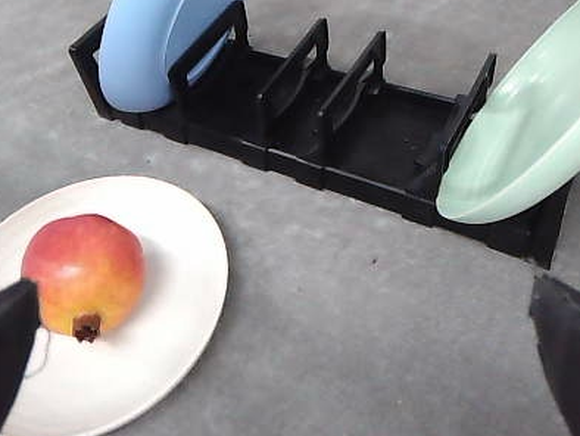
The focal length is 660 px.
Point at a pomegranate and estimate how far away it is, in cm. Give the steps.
Pixel: (84, 276)
Endpoints: (62, 218), (111, 329)
Apparent size = √((111 - 62)² + (329 - 218)²) = 121 px
Physical size ≈ 7.8 cm
Distance from the camera = focal length × physical size / apparent size = 660 × 7.8 / 121 = 42.5 cm
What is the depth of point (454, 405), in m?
0.386
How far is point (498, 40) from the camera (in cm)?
60.6
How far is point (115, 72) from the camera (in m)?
0.483
